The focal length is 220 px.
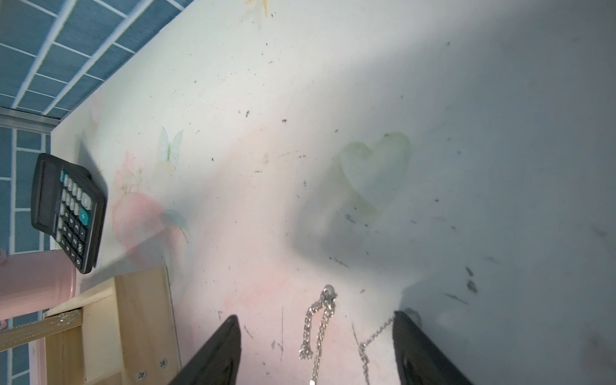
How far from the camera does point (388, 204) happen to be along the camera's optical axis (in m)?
0.100

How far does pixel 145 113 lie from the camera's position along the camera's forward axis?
0.763 ft

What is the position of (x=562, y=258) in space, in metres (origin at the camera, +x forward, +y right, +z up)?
(0.071, 0.083, -0.018)

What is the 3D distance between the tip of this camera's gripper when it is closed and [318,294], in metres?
0.024

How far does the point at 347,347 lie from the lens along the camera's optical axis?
11.0 cm

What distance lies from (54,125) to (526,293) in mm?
810

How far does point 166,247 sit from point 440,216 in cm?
22.8

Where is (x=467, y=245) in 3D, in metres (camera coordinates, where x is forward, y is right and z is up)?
(0.085, 0.061, -0.017)

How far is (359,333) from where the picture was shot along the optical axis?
0.350ft

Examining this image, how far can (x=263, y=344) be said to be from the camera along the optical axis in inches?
5.51

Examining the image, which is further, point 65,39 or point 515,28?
point 65,39

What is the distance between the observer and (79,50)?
0.288 metres

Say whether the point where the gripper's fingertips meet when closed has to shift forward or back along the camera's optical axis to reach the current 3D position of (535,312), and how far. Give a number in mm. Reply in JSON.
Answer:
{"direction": "back", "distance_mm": 21}

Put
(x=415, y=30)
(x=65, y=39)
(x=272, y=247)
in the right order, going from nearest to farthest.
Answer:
(x=415, y=30) < (x=272, y=247) < (x=65, y=39)

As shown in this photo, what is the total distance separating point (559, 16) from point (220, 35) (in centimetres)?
19.1

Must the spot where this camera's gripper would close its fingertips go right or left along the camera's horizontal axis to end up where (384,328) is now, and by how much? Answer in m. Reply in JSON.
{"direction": "right", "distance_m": 0.034}

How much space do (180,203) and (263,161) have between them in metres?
0.105

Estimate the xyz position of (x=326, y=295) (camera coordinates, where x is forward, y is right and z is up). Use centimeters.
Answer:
(11.6, 0.9, -4.8)

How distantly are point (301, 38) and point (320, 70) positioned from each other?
0.083ft

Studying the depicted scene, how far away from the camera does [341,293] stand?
11.2 centimetres

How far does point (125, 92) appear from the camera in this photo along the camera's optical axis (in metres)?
0.260

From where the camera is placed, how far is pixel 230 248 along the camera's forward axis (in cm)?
15.8

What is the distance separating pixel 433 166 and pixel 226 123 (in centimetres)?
14.1

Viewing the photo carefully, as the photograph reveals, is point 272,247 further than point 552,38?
Yes

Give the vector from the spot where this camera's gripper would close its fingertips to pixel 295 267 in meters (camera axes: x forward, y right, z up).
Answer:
(0.032, -0.010, 0.013)

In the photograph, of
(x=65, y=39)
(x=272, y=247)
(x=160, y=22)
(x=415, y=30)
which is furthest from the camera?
(x=65, y=39)

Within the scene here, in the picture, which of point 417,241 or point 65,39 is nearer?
point 417,241
